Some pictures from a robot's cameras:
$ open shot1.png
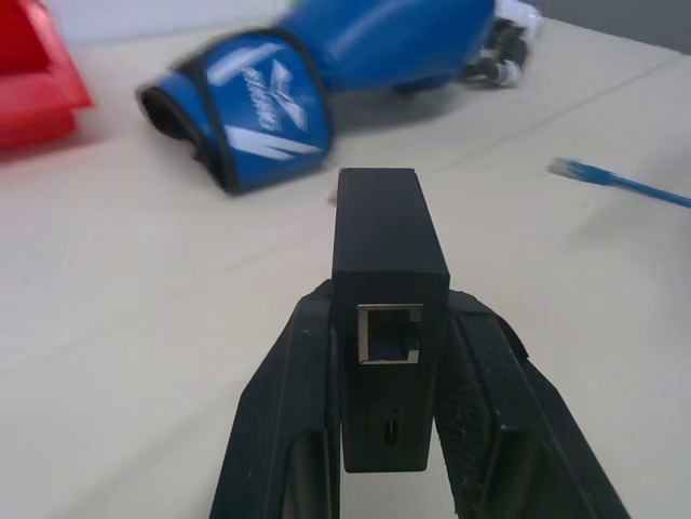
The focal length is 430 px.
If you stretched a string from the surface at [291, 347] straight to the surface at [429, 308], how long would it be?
0.024 m
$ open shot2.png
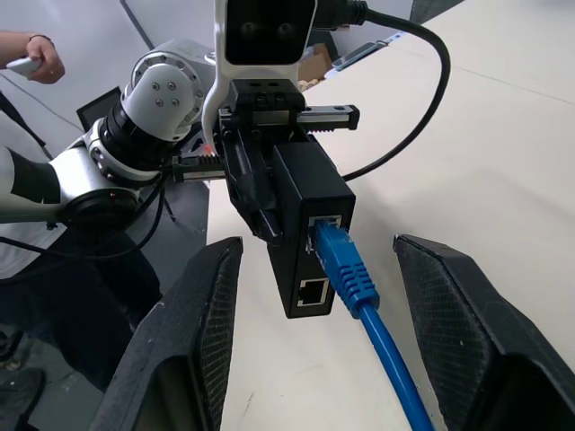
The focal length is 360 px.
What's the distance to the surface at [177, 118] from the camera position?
0.260 m
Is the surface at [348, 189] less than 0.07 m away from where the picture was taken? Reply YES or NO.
NO
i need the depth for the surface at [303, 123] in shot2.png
0.184 m
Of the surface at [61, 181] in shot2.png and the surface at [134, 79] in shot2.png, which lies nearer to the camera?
The surface at [134, 79] in shot2.png
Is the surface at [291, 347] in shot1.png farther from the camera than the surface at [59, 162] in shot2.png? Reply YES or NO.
NO
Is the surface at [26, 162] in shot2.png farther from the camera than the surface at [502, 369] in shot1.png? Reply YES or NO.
YES
